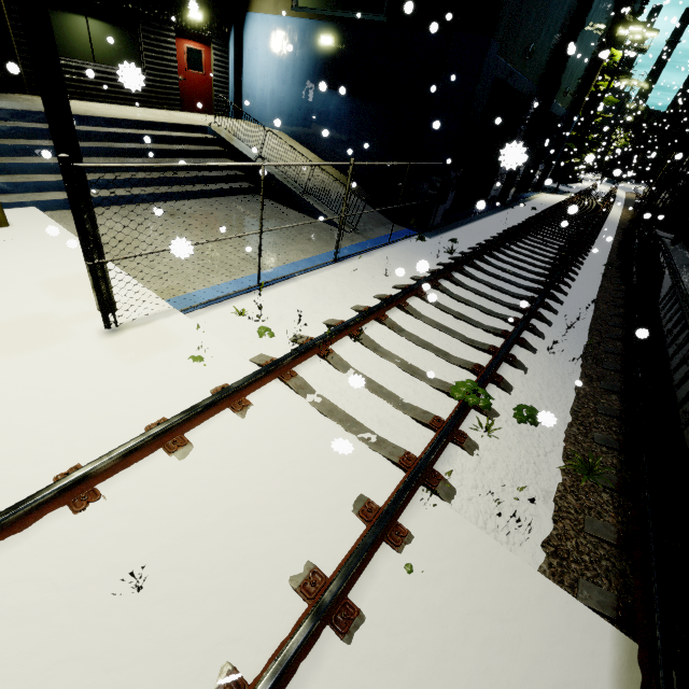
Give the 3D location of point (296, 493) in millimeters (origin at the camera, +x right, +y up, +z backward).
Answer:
(-441, -1373, -3172)

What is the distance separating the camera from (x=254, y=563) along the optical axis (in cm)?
264

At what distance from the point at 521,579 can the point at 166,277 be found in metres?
6.47

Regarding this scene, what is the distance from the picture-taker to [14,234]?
610 centimetres

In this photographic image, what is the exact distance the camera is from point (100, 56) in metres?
10.9

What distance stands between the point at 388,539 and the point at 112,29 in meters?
15.9

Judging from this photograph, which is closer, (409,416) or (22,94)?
(409,416)

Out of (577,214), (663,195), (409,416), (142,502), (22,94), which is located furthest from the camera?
(577,214)

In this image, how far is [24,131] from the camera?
7.96 metres

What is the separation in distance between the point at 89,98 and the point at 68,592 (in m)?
14.4

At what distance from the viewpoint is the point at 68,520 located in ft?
8.70

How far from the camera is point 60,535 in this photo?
2562mm

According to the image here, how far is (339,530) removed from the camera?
2.97 metres

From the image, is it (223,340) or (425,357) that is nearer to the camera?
(223,340)

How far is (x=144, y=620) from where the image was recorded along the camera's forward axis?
227 cm

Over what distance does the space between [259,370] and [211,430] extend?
880mm

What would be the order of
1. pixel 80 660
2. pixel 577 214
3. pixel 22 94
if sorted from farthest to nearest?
1. pixel 577 214
2. pixel 22 94
3. pixel 80 660

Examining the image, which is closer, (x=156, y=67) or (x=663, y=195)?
(x=156, y=67)

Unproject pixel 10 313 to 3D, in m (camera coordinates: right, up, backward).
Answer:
(-4.28, 0.39, -4.41)

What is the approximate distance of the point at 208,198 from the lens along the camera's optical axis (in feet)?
32.0

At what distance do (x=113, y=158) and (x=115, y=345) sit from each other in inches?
297

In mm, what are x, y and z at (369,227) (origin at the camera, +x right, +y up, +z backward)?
(785, 3626, -10695)

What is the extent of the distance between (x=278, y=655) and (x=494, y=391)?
407 cm
